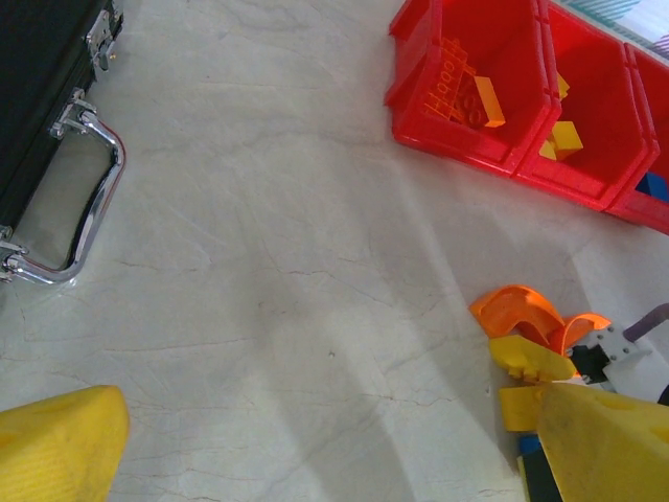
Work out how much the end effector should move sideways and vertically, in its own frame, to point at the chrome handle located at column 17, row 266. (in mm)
160 mm left; 25 mm down

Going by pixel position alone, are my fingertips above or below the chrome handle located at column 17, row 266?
Below

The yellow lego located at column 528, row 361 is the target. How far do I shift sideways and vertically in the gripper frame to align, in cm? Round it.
15 cm right; 14 cm down

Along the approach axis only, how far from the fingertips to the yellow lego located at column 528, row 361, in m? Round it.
About 0.18 m

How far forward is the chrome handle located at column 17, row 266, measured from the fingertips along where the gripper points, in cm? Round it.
About 12 cm

